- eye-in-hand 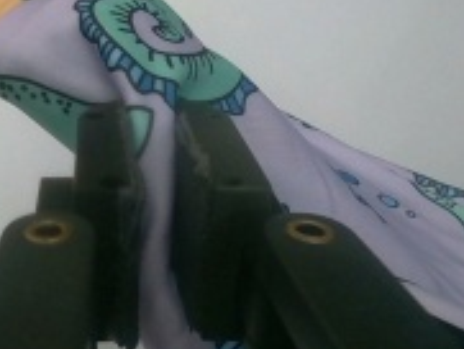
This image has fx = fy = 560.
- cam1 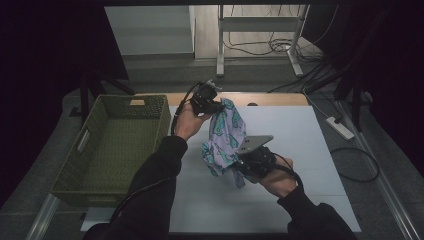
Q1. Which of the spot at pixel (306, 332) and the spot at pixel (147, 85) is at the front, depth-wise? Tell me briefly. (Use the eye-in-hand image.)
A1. The spot at pixel (306, 332) sits closer.

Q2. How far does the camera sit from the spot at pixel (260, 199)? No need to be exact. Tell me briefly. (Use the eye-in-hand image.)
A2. About 9cm.

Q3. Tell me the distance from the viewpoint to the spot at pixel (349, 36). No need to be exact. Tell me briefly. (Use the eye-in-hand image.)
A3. The depth is 32cm.

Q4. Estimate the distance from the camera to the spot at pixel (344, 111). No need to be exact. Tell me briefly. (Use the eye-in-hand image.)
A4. Estimated at 30cm.

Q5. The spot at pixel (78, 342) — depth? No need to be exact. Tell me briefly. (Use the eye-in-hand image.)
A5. I'd estimate 6cm.

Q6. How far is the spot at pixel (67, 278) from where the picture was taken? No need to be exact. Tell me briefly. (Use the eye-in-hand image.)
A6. Maybe 7cm.

